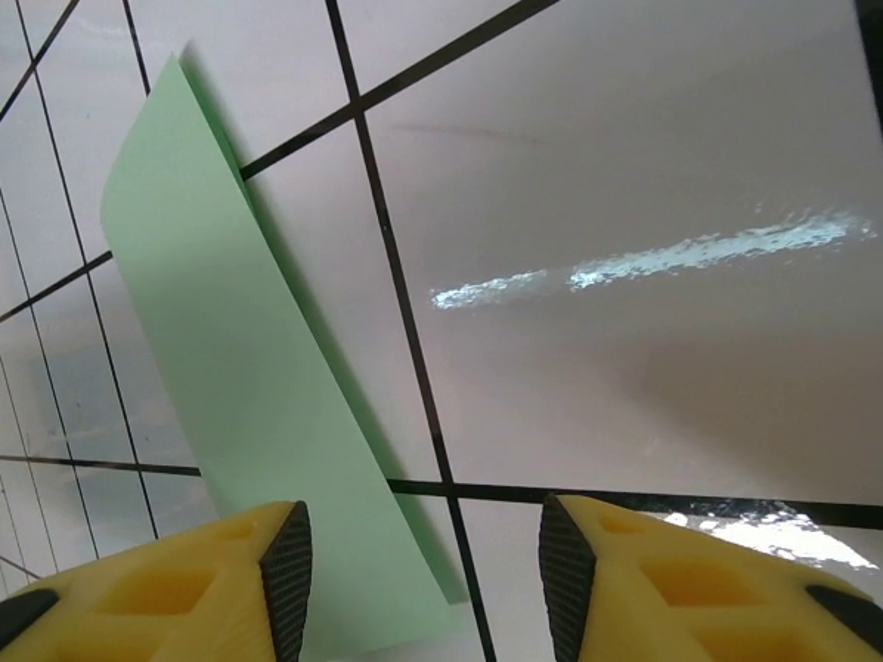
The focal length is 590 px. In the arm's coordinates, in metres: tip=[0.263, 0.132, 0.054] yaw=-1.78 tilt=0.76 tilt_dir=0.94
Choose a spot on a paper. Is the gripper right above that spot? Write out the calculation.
Paper: at (253, 398)
Spot straight below the gripper: (561, 442)
Error right in the image ≈ -0.116 m
Error up in the image ≈ -0.012 m (measured parallel to the ground, though from here the point appears above the landing spot)
Image right, in the arm's axes = (cos(yaw), sin(yaw)) = (cos(-1.78), sin(-1.78)) = (-0.208, -0.978)
Image up, in the arm's axes = (-sin(yaw), cos(yaw)) = (0.978, -0.208)
Move = error right · image right + error up · image up = -0.116 · (-0.208, -0.978) + (-0.012) · (0.978, -0.208) = (0.012, 0.116) m
New position = tip + move = (0.263, 0.132) + (0.012, 0.116) = (0.275, 0.248) m
Length of the move = √(0.012² + 0.116²) = 0.117 m
Lined up (within 0.02 m)? 0.117 ≥ 0.02, so no
